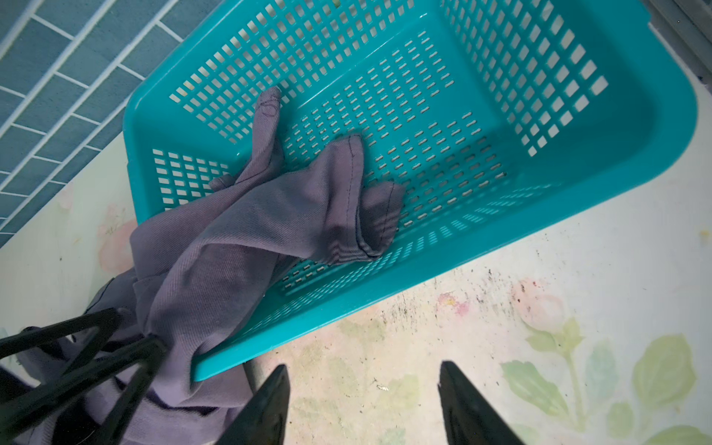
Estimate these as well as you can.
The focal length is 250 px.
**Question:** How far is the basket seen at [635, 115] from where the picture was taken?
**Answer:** Roughly 12.2 cm

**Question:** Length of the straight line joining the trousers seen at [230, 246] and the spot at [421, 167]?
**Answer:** Roughly 18.6 cm

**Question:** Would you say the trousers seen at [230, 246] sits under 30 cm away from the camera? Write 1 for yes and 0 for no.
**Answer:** 1

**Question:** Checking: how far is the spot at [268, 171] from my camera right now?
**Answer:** Roughly 26.0 cm

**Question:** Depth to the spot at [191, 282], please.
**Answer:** Roughly 17.6 cm

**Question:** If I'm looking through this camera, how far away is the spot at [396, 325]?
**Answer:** Roughly 24.8 cm

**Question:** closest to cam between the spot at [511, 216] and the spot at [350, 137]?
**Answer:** The spot at [511, 216]

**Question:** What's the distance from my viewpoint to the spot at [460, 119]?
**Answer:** Roughly 24.3 cm

